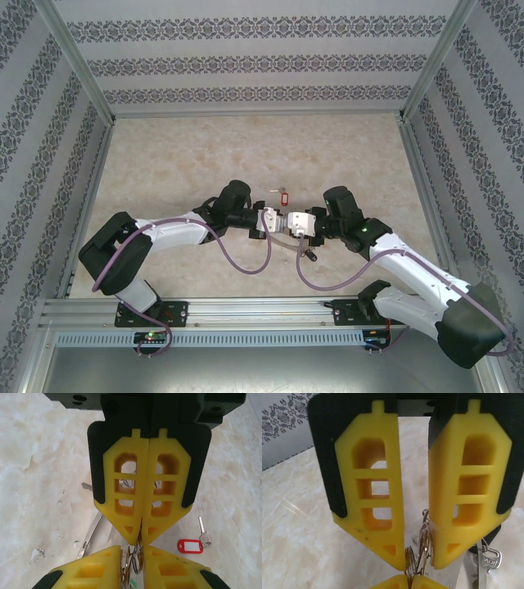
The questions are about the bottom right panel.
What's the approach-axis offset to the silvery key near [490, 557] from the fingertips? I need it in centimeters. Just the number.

9.6

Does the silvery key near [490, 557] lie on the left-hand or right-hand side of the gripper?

right

